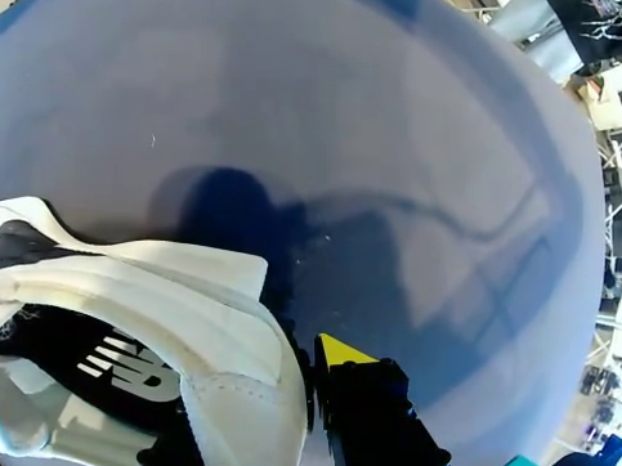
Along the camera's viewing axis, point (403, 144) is 17.4 cm out.
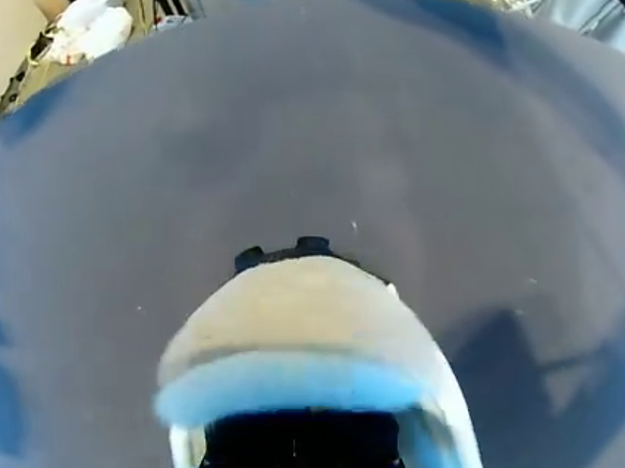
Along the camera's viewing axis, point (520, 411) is 13.5 cm out.
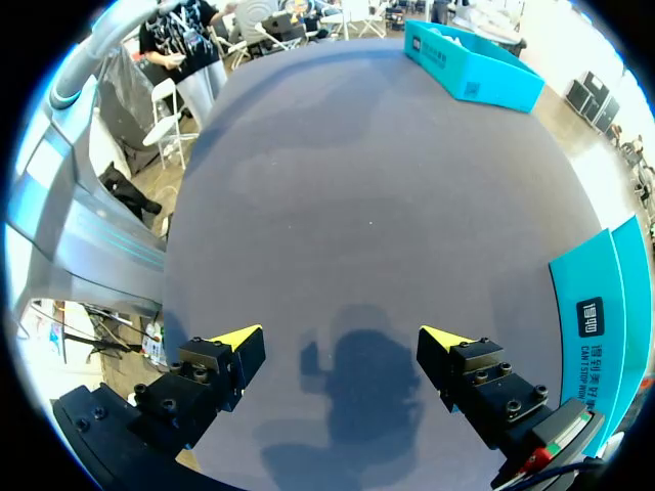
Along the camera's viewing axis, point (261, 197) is 30.9 cm out.
